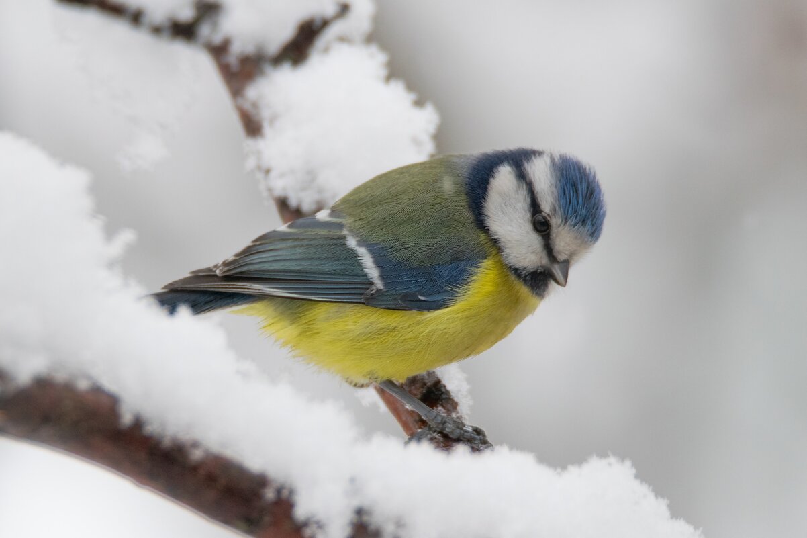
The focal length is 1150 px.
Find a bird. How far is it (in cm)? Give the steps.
Position in the image: (412, 267)
Edges: (164, 306), (603, 209)
Apparent span = √((603 − 164)² + (306 − 209)²) = 450 px
Actual span ≈ 9.9 cm
Depth = focal length × actual span / apparent span = 1150 × 9.9 / 450 = 25.3 cm
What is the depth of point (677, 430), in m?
0.363
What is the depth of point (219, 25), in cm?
27.4
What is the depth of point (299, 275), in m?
0.251
